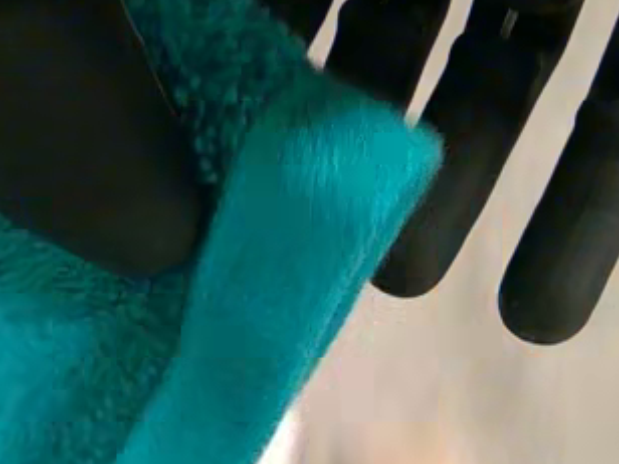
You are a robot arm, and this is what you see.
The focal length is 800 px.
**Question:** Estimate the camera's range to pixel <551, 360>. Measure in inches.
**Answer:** About 21.5 inches.

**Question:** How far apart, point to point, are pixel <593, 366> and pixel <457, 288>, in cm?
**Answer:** ~10.8 centimeters

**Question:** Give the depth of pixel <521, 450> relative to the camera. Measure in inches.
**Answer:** I'd estimate 21.6 inches.

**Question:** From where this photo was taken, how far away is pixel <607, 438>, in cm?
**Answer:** The camera is 53.1 centimeters from pixel <607, 438>.

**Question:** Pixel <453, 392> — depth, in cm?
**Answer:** 56.6 centimeters, roughly.

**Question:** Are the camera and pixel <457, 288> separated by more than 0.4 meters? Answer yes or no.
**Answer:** yes

